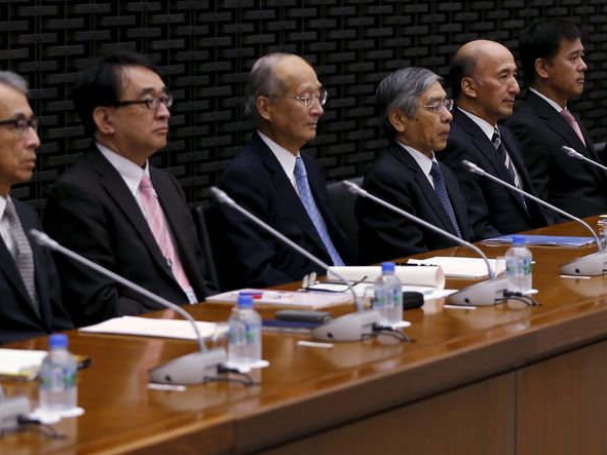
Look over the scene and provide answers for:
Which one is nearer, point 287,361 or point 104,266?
point 287,361

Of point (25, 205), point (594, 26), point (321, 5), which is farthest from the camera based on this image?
point (594, 26)

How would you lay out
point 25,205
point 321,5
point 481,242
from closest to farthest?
point 25,205 < point 481,242 < point 321,5

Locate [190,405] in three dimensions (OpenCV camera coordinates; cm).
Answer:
(-21, 34, 435)

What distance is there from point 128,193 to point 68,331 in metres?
1.38

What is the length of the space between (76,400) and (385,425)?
787 millimetres

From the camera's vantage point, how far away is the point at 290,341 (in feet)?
17.5

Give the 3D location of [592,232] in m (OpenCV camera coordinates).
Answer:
(0.97, 0.02, 7.69)

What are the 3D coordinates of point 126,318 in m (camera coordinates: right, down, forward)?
(-0.45, 0.23, 5.81)

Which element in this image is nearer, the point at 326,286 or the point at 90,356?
the point at 90,356

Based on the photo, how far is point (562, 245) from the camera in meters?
7.74

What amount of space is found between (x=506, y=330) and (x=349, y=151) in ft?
20.3

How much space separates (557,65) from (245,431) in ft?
21.7

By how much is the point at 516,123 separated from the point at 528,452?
4.81m

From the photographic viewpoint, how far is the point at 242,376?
4669 mm

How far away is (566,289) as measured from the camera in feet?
21.0

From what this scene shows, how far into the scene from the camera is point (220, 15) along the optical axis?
10191mm

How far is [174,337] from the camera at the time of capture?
17.7 ft

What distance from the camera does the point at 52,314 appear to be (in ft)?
21.1

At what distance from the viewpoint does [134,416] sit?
4201 mm

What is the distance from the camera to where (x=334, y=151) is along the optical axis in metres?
11.5

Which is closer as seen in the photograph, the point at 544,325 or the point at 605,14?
the point at 544,325

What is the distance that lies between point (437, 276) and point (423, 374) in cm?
145
